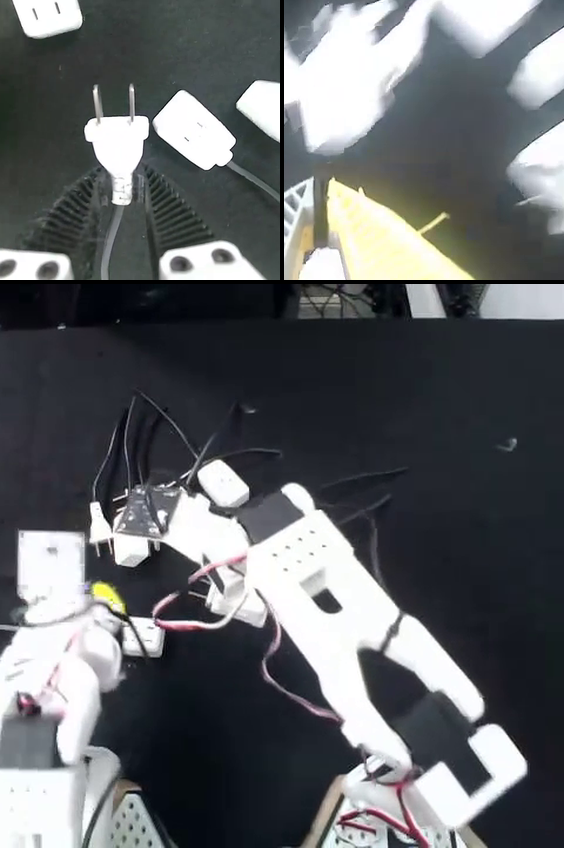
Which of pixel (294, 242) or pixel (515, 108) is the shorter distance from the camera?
pixel (294, 242)
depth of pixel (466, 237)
217 mm
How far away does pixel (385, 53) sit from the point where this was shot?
247 mm
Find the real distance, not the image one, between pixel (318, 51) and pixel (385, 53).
39 mm
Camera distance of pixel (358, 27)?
259 mm
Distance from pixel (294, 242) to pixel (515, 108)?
179 mm
